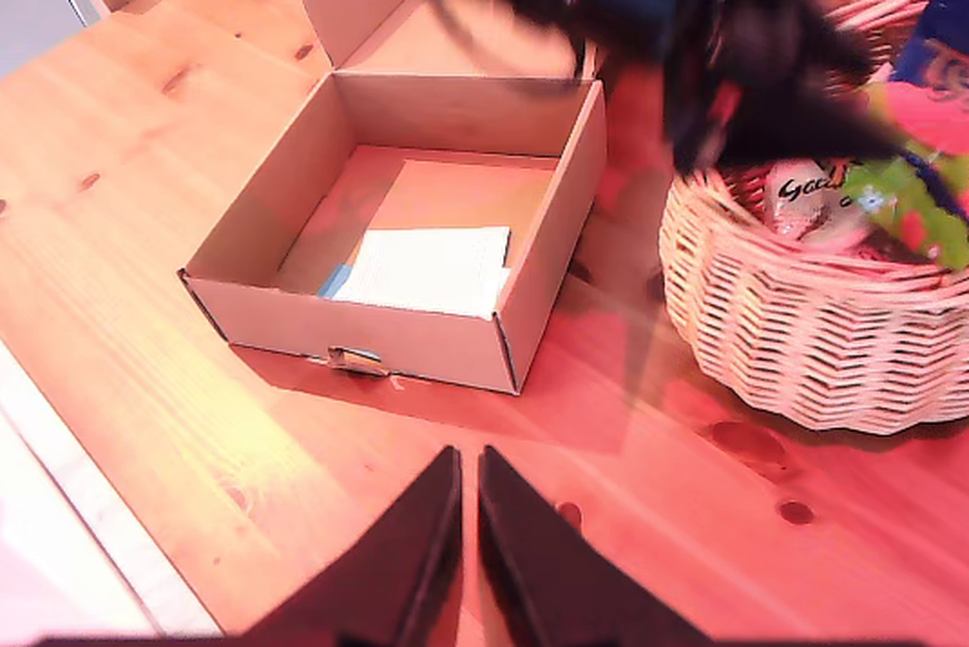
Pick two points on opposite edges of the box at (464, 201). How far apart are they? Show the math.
True size ≈ 21.0 cm
Opposite edges: (288, 127), (573, 248)
Size in pixels = √((573 - 288)² + (248 - 127)²) = 310 px
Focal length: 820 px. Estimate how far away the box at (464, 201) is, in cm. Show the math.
Distance from the camera = focal length · true size / size in pixels = 820 · 21.0 / 310 = 55.5 cm
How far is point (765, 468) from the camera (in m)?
0.40
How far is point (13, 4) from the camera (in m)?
1.72
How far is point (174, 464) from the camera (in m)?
0.47
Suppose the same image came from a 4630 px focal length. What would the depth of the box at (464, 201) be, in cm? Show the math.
Distance from the camera = focal length · true size / size in pixels = 4630 · 21.0 / 310 = 313.6 cm
